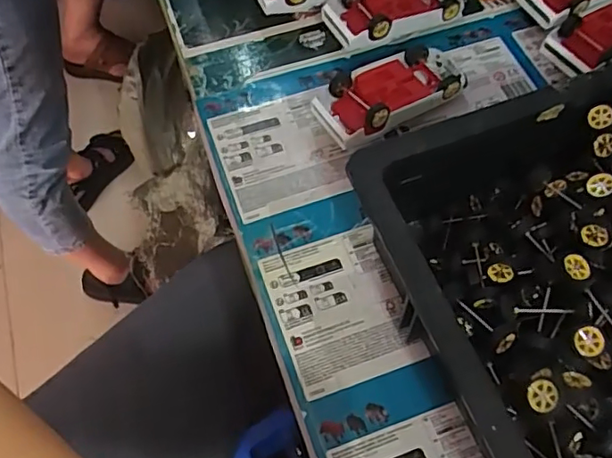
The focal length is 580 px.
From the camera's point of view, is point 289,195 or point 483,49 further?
point 483,49

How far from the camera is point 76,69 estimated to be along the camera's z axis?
1.42 meters

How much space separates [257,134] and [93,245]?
2.199 feet

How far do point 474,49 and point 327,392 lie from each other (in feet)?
1.10

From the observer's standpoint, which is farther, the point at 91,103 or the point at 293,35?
the point at 91,103

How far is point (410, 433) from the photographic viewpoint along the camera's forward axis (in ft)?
1.20

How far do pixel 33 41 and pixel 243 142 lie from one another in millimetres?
335

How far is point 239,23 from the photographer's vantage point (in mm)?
535

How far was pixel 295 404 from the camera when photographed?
37.9 cm

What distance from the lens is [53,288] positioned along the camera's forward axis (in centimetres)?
125.5

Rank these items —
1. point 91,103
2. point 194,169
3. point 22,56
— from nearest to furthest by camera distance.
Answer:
1. point 22,56
2. point 194,169
3. point 91,103

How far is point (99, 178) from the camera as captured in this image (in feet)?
3.98

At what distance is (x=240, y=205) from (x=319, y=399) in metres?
0.16

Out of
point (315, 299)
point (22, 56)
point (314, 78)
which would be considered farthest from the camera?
point (22, 56)

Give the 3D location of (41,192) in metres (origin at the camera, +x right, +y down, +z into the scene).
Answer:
(-0.383, -0.052, 0.837)

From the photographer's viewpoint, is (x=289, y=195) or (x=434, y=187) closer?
(x=434, y=187)

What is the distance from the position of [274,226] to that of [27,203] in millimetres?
554

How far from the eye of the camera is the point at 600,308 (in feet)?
1.09

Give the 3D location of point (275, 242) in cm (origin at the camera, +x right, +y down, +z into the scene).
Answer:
(-2.3, 1.0, 43.1)

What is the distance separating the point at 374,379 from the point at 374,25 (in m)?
0.29

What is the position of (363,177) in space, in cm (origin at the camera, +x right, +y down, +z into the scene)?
(3.5, -3.1, 35.1)

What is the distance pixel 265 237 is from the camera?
43.3cm

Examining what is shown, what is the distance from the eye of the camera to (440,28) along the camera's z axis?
0.53 m
